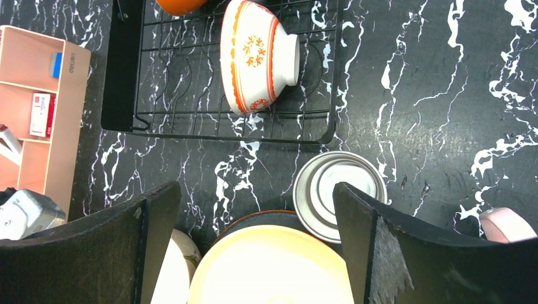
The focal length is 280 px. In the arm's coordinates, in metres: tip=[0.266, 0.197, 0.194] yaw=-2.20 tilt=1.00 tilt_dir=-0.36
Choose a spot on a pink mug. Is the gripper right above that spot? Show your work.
Pink mug: pixel (504, 224)
Where the gripper would land: (303, 182)
Offset right in the image ≈ 0.139 m
Offset up in the image ≈ -0.028 m
Image right, in the arm's axes = (cos(yaw), sin(yaw)) = (cos(-2.20), sin(-2.20)) = (-0.589, -0.808)
Image up, in the arm's axes = (-sin(yaw), cos(yaw)) = (0.808, -0.589)
Move = offset right · image right + offset up · image up = 0.139 · (-0.589, -0.808) + (-0.028) · (0.808, -0.589) = (-0.104, -0.096) m
New position = tip + move = (0.266, 0.197) + (-0.104, -0.096) = (0.162, 0.101) m
Distance to move = √((-0.104)² + (-0.096)²) = 0.142 m
Lined up (within 0.02 m)? 0.142 ≥ 0.02, so no
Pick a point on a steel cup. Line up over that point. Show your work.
Steel cup: pixel (326, 186)
Where the gripper would land: (303, 182)
Offset right in the image ≈ 0.017 m
Offset up in the image ≈ -0.005 m
Image right, in the arm's axes = (cos(yaw), sin(yaw)) = (cos(-2.20), sin(-2.20)) = (-0.589, -0.808)
Image up, in the arm's axes = (-sin(yaw), cos(yaw)) = (0.808, -0.589)
Move = offset right · image right + offset up · image up = 0.017 · (-0.589, -0.808) + (-0.005) · (0.808, -0.589) = (-0.014, -0.011) m
New position = tip + move = (0.266, 0.197) + (-0.014, -0.011) = (0.252, 0.186) m
Distance to move = √((-0.014)² + (-0.011)²) = 0.018 m
Lined up already (within 0.02 m)? 0.018 < 0.02, so yes
